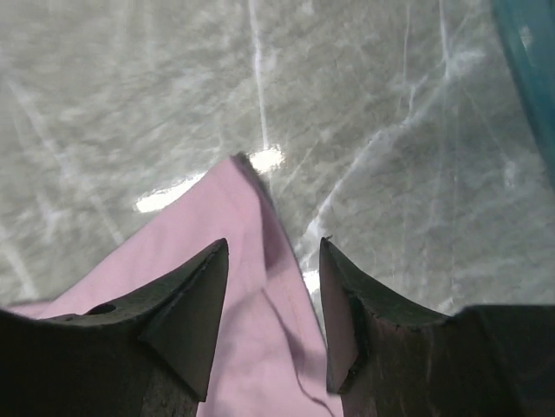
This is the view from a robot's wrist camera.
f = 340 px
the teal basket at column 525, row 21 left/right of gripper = Right
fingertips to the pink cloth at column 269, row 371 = 7 inches
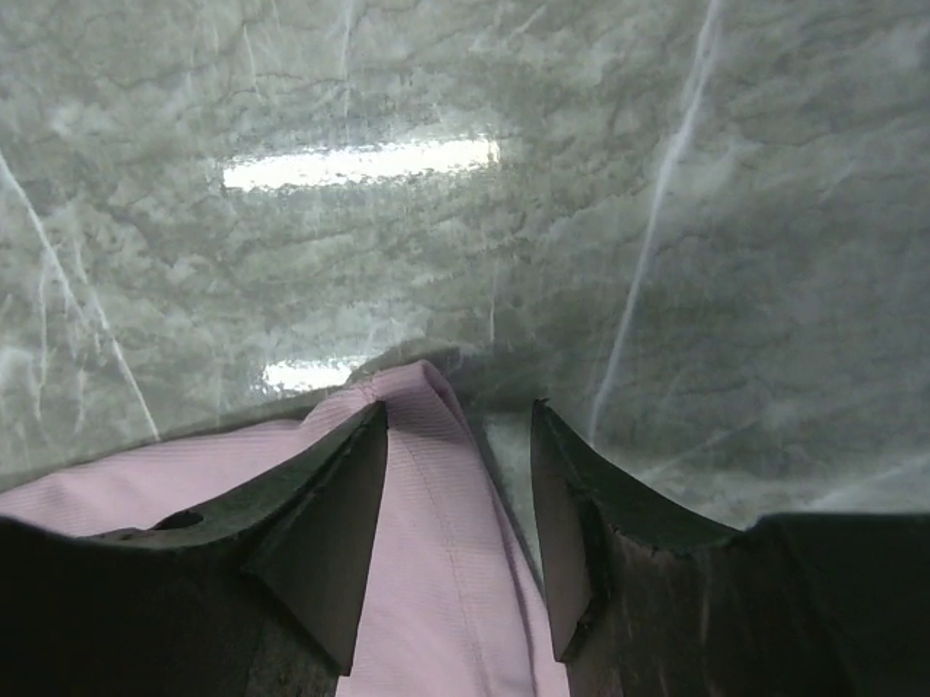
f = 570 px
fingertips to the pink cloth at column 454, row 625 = 3 inches
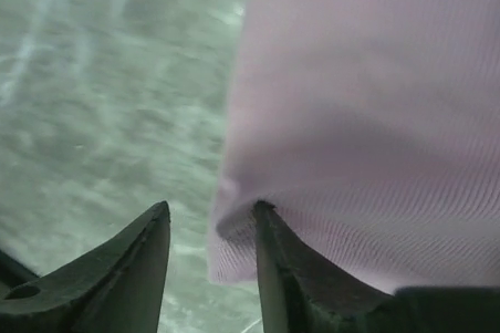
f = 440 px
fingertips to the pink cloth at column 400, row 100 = 3 inches
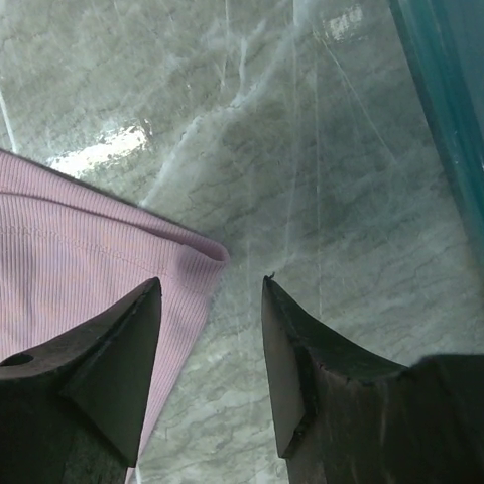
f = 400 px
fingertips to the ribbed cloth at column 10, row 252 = 4 inches
